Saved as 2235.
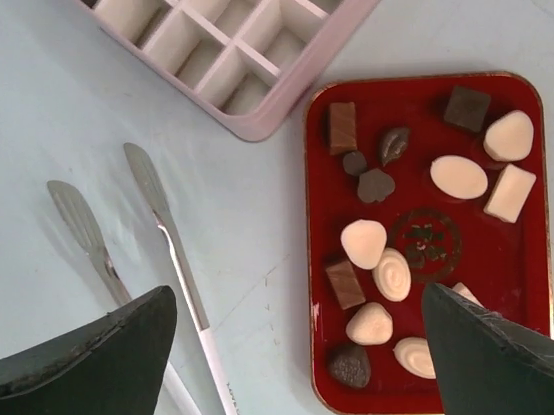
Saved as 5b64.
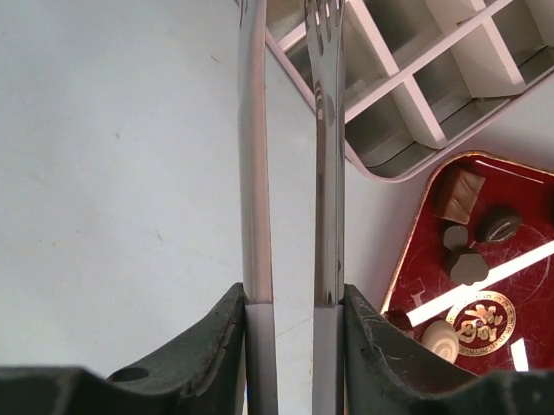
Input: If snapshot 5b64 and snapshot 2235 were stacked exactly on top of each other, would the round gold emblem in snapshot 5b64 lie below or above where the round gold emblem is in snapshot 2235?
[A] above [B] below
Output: [B]
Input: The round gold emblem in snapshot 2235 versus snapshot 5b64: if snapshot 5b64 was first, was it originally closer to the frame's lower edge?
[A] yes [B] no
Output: [A]
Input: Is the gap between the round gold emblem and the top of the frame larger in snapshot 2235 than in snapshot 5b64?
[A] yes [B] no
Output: [B]
